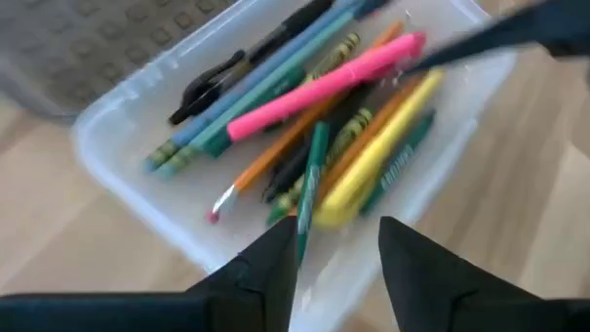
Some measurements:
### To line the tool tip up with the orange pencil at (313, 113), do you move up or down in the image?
up

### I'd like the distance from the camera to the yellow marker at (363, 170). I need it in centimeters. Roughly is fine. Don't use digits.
seventeen centimetres

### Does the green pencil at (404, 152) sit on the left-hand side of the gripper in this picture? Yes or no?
no

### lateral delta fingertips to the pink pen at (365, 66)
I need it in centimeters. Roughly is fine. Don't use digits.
right: two centimetres

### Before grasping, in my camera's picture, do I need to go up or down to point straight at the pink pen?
up

